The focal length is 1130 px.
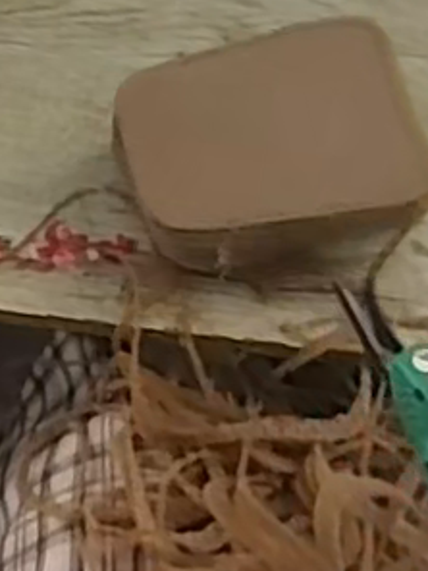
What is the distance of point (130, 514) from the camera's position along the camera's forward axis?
431 millimetres

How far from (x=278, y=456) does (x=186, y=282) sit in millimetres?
78

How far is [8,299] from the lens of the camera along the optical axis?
0.466 meters

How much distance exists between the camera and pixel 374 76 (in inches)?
18.26

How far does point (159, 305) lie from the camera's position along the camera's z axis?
46.3 centimetres

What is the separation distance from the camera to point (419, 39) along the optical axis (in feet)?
1.739

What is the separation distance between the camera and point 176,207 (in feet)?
1.430

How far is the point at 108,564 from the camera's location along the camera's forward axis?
17.24 inches

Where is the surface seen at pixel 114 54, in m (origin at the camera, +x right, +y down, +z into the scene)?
(-0.047, -0.108, 0.521)

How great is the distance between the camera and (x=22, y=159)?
0.492m

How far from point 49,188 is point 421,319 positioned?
0.167 meters

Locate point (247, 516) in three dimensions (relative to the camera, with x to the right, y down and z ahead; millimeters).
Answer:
(12, 81, 417)

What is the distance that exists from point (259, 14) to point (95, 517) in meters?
0.247

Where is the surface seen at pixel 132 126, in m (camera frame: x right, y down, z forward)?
(-0.033, -0.065, 0.453)

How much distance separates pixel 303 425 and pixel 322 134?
115mm

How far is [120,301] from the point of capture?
0.468m
